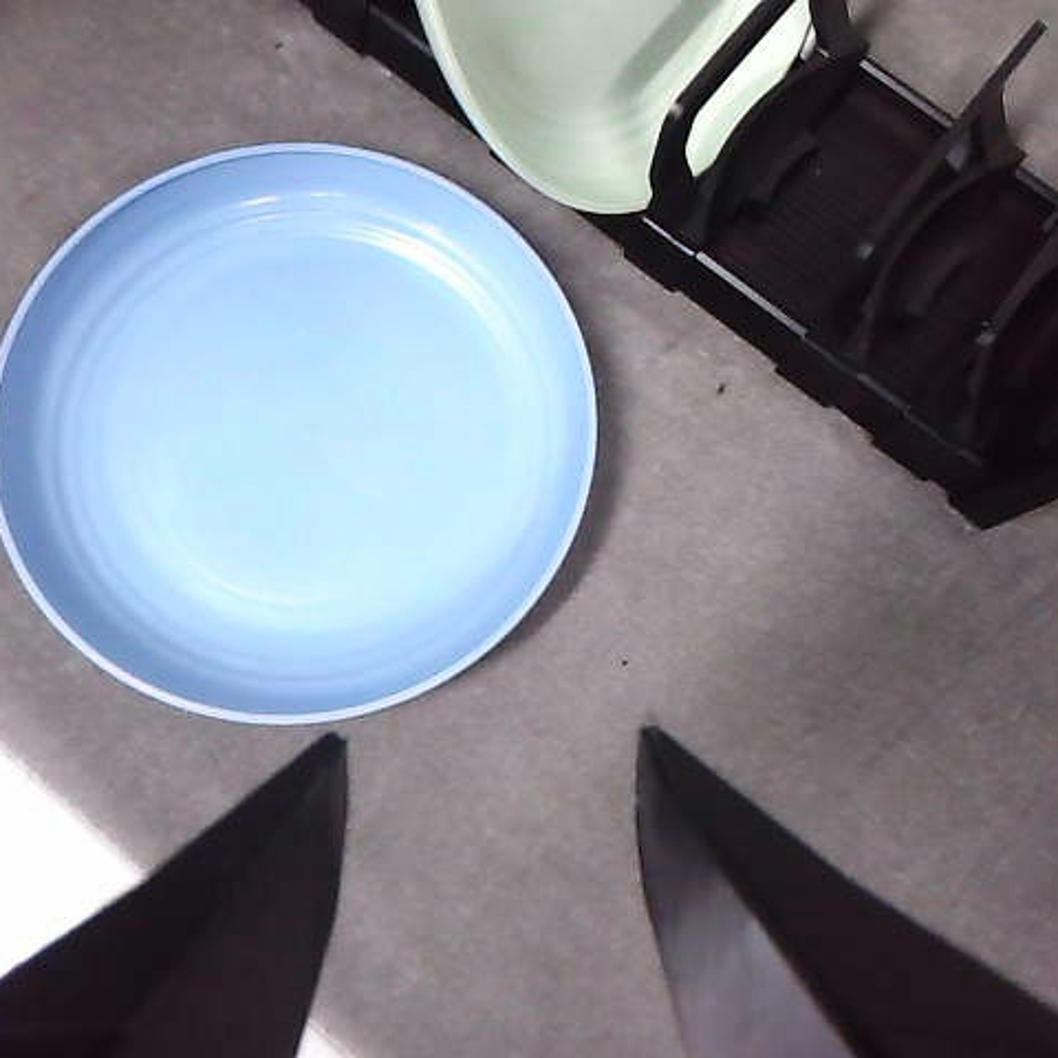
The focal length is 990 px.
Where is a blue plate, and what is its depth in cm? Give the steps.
Position in the image: (289, 419)
Edges: (289, 144), (289, 721)
Apparent size = 721 - 144 = 577 px
Physical size: about 19.9 cm
Distance from the camera = focal length * physical size / apparent size = 990 * 19.9 / 577 = 34.1 cm
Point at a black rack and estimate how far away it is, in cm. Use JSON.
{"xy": [946, 298], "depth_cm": 36.4}
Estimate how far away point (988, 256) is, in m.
0.366
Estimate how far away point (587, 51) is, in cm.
34.1
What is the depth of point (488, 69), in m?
0.300
